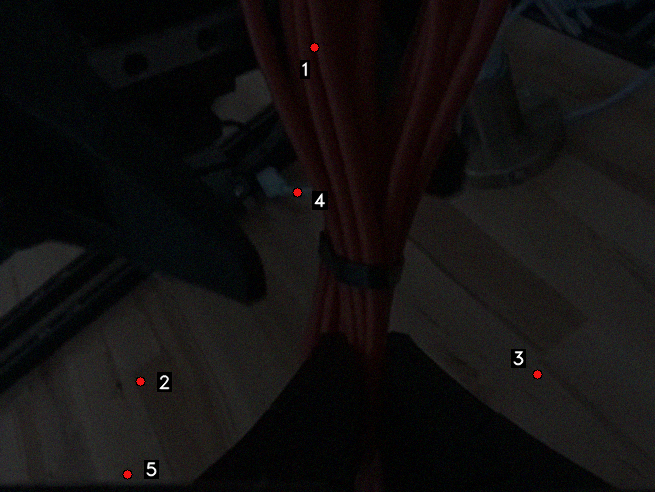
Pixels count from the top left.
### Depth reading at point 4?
0.56 metres

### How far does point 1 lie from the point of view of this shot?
0.09 metres

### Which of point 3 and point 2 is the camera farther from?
point 2

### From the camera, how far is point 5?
0.46 metres

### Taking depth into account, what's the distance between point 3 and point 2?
0.33 metres

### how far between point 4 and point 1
0.47 metres

